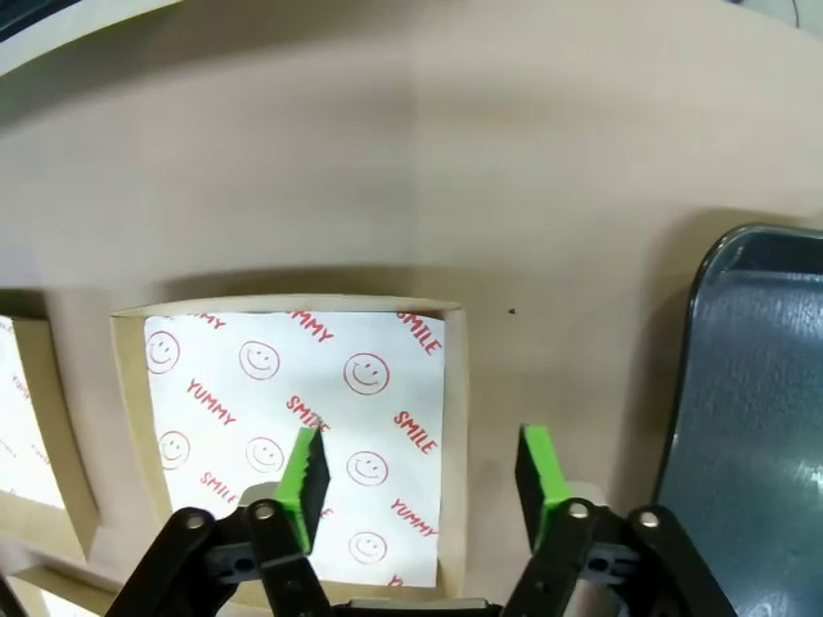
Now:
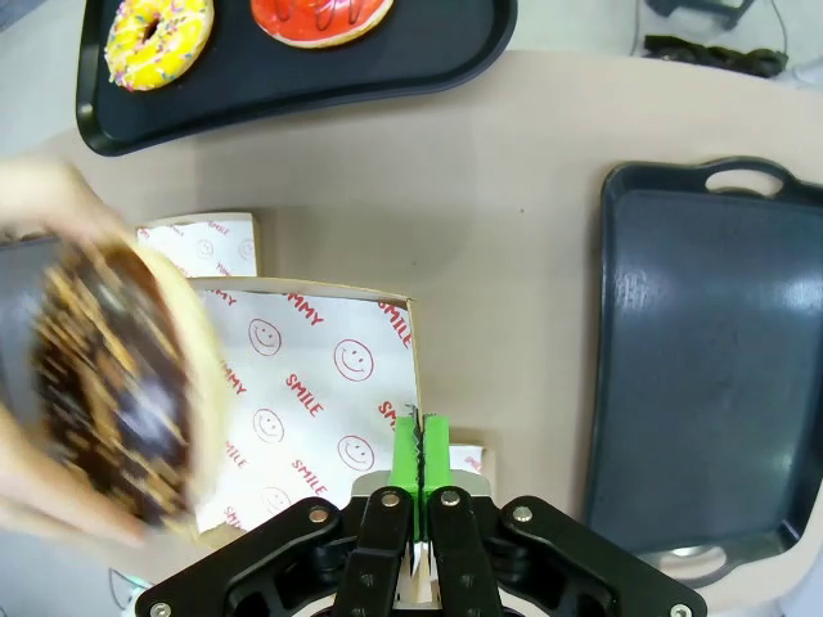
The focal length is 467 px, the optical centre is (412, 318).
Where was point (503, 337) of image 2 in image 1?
[464, 531]
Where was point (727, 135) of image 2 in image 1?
out of view
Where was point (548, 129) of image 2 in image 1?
[580, 128]
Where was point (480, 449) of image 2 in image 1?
out of view
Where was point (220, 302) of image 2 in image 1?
moved
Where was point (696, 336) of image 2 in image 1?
[777, 501]
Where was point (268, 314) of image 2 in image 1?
moved
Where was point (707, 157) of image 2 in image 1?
out of view
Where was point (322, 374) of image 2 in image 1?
moved
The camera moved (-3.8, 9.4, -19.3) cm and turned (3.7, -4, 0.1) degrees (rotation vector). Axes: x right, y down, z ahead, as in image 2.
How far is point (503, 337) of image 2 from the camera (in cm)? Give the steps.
Match in image 1: (464, 531)
Lens distortion: too large to triangulate
Depth ≈ 38.1 cm
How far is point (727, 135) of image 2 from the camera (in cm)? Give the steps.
Match in image 1: out of view, so can't triangulate
Depth ≈ 32.4 cm
